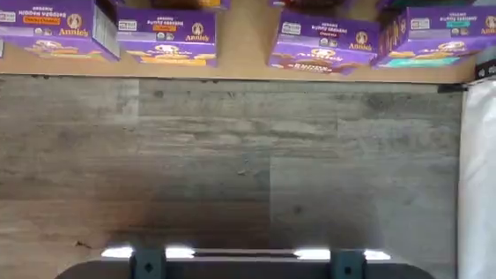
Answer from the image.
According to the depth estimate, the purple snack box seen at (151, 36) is 0.73 metres from the camera.
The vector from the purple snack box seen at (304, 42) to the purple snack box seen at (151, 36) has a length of 0.21 metres.
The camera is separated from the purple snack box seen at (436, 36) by 0.73 metres.
